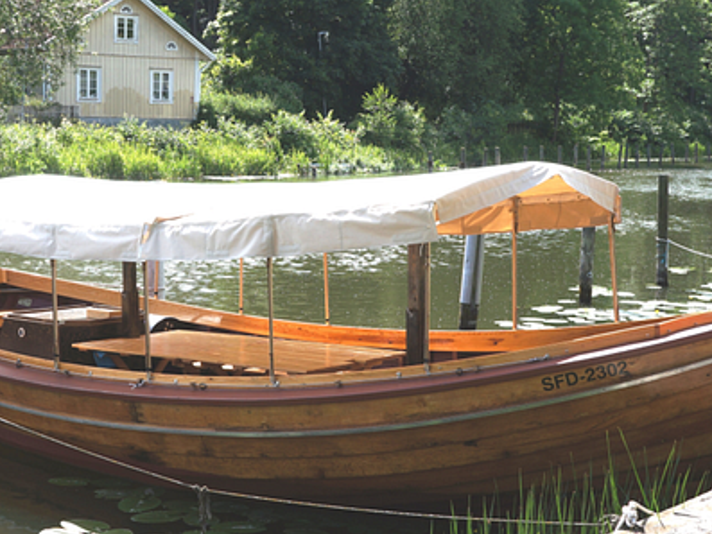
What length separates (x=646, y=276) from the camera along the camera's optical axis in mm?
23093

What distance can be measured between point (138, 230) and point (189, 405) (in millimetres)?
1480

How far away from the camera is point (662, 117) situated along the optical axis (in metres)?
73.5

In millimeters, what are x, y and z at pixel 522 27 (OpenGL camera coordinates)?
(9739, 14007, -65299)

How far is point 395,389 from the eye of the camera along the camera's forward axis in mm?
8066

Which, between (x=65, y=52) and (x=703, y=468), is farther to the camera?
(x=65, y=52)

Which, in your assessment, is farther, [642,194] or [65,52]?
[642,194]

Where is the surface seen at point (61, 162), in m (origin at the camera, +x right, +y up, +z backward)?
(-9.54, 3.40, -35.23)

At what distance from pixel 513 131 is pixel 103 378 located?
58073 millimetres

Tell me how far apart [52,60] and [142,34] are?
18974mm

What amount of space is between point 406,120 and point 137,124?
16.6 metres

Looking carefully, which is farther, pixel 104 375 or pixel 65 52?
pixel 65 52

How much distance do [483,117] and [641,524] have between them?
5606 cm

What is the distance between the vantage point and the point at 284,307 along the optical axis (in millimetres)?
18996

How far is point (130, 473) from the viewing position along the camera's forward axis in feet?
31.8

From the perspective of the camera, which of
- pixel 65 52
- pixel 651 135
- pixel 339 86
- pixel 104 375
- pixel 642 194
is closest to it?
pixel 104 375

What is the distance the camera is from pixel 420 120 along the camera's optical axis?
5591 cm

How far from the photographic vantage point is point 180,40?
5240 centimetres

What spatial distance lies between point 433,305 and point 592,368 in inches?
463

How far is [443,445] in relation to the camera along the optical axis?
8.11 meters

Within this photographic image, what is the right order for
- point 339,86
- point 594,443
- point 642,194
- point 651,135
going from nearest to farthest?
point 594,443
point 642,194
point 339,86
point 651,135

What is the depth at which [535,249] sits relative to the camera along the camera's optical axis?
2808 centimetres

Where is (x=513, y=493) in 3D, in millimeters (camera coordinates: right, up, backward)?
(1175, -1693, -8174)
